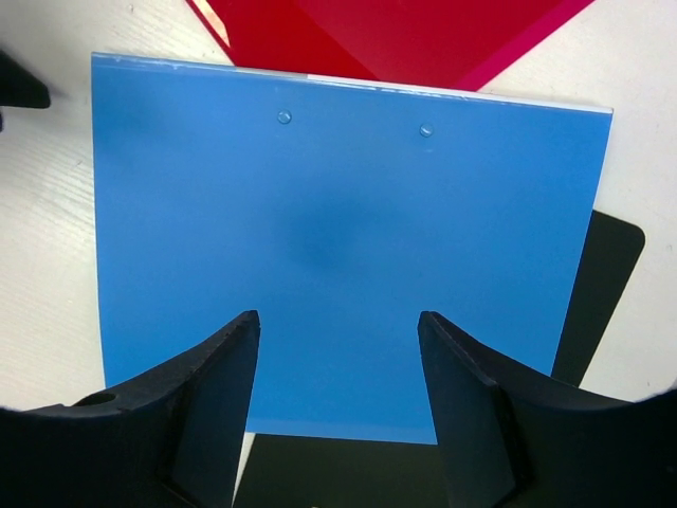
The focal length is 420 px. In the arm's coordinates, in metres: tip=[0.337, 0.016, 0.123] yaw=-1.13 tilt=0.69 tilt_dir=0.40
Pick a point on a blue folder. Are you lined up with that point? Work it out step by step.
Blue folder: at (349, 234)
Where the gripper would land if it went straight down: (334, 264)
Gap right in the image ~ 0.009 m
Gap up in the image ~ 0.020 m
Image right, in the arm's axes = (cos(yaw), sin(yaw)) = (cos(-1.13), sin(-1.13)) = (0.427, -0.904)
Image up, in the arm's axes = (-sin(yaw), cos(yaw)) = (0.904, 0.427)
Move = gap right * image right + gap up * image up = 0.009 * (0.427, -0.904) + 0.020 * (0.904, 0.427) = (0.022, 0.000) m
Target = tip + move = (0.337, 0.016) + (0.022, 0.000) = (0.359, 0.016) m
Length of the move = sqrt(0.022**2 + 0.000**2) = 0.022 m
Lined up (within 0.02 m)? 0.022 >= 0.02, so no
